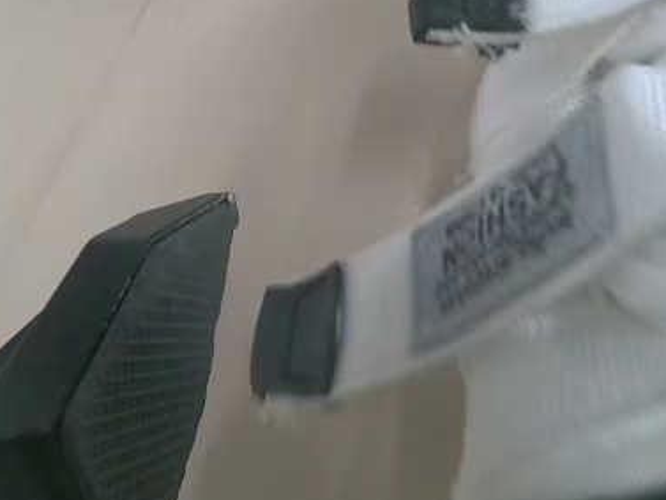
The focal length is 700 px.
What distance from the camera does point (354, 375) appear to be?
10.3 centimetres

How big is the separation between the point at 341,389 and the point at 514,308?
0.04 metres

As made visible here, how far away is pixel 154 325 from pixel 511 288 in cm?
3.9

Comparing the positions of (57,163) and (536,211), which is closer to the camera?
(536,211)

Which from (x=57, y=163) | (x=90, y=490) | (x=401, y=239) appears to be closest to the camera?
(x=90, y=490)

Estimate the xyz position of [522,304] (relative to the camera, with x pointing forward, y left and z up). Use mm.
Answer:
(76, -21, -6)

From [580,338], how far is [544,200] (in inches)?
0.61

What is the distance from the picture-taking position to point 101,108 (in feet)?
0.75

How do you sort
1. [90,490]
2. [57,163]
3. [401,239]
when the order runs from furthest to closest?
[57,163] → [401,239] → [90,490]

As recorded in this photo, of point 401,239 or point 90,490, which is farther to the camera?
point 401,239

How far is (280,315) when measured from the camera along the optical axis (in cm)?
11.5

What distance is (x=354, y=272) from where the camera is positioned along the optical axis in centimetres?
10.7

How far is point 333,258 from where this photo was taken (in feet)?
0.48

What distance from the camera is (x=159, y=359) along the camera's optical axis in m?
0.08

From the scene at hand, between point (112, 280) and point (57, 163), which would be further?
point (57, 163)

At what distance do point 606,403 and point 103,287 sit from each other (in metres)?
0.05

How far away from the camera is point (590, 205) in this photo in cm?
6.9

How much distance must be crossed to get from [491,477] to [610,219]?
0.099ft

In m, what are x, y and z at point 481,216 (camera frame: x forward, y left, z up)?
(0.086, -0.019, 0.004)

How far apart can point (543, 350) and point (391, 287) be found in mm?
30

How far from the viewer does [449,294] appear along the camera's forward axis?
87 millimetres

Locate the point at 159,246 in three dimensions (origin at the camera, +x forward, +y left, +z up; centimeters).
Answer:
(7.8, 1.8, 0.1)

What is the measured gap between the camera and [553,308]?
7.4 centimetres
